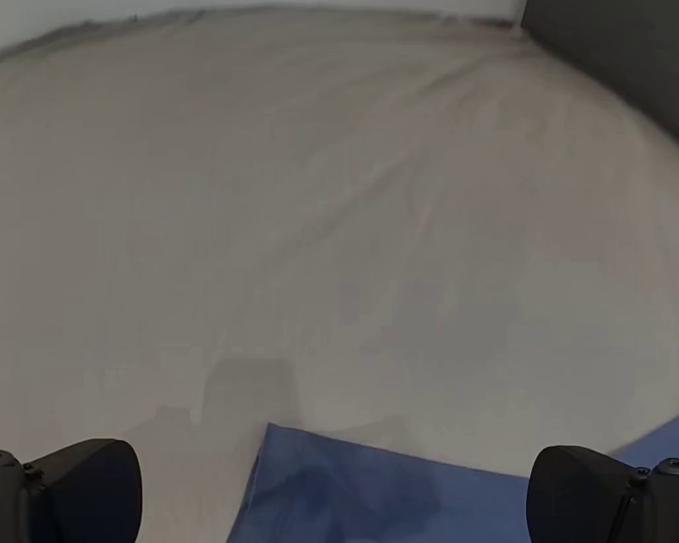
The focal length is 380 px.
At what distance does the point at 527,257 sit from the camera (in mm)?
296

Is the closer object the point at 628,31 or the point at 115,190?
the point at 115,190

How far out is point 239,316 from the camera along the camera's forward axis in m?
0.234

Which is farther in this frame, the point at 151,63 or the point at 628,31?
the point at 628,31

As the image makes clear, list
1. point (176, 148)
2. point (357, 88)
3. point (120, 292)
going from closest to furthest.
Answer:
1. point (120, 292)
2. point (176, 148)
3. point (357, 88)

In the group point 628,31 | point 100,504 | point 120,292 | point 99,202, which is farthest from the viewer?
point 628,31

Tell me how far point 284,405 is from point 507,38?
1063mm

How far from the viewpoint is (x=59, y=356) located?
0.647 feet

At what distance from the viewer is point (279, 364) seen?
217 mm

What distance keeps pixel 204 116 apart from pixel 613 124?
0.697 m

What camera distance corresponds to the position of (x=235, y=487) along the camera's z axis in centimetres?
16.9

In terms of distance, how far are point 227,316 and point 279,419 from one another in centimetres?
7.5

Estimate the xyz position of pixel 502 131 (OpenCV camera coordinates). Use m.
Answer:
(0.214, -0.183, 0.441)

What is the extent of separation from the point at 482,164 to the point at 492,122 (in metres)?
0.124

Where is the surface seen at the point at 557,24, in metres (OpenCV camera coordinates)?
(0.611, -0.687, 0.786)

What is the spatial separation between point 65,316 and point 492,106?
1.859ft

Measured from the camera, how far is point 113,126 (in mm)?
364

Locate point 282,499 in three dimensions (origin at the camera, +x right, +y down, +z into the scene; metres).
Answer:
(-0.029, 0.116, 0.168)

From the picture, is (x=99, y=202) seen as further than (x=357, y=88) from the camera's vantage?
No

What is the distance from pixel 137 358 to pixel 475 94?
553 mm

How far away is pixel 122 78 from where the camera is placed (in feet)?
1.475

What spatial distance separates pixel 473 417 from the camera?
8.05 inches

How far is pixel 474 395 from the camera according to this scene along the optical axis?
0.214m
